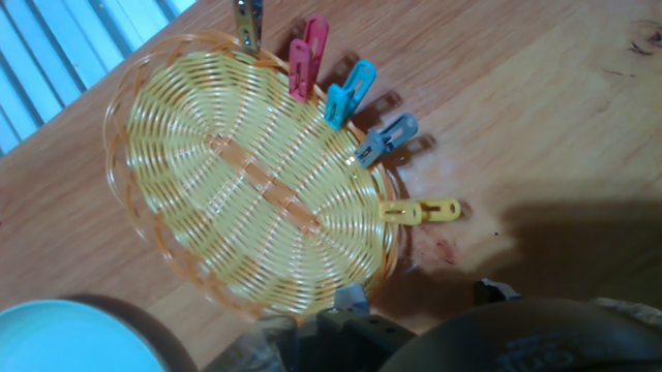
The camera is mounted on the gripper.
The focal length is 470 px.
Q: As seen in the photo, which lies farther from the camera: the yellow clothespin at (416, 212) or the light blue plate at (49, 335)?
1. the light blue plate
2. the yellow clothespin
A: 1
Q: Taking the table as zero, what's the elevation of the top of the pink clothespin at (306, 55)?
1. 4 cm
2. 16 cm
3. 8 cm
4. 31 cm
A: 3
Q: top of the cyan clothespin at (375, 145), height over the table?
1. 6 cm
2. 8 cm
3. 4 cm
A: 2
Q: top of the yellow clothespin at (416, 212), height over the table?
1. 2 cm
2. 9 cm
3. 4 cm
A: 2
